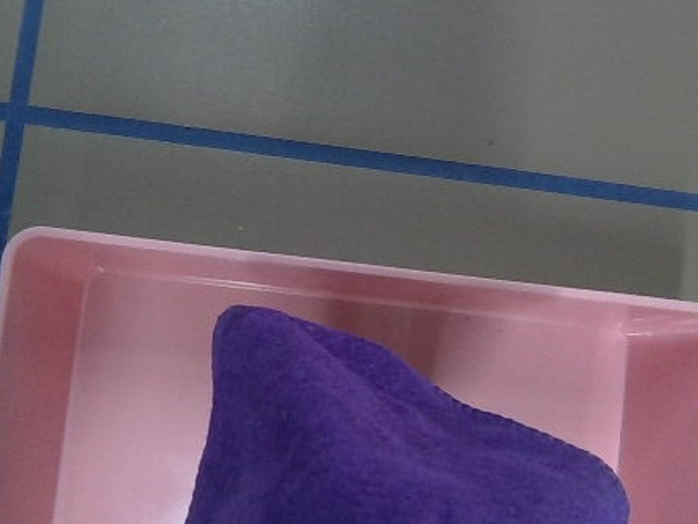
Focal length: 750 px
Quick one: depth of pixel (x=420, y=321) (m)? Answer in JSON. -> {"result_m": 0.42}
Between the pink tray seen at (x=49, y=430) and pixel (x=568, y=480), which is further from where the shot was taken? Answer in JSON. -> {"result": "pink tray seen at (x=49, y=430)"}
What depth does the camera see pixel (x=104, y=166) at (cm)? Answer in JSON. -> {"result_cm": 41}
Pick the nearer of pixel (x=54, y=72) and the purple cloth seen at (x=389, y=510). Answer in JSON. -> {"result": "purple cloth seen at (x=389, y=510)"}
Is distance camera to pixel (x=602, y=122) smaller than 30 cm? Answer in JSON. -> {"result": false}
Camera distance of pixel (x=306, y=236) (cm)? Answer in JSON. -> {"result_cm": 42}
